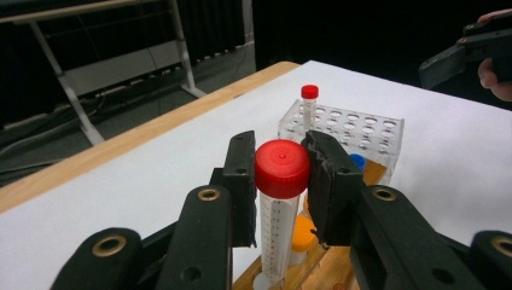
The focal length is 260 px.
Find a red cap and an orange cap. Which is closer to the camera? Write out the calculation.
Red cap: pixel (281, 162), depth: about 9.1 cm
Orange cap: pixel (303, 239), depth: about 16.2 cm
Compare the depths: 9.1 < 16.2
Closer to the camera: red cap
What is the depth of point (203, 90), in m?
2.04
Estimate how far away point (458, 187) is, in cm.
34.5
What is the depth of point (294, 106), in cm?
39.5
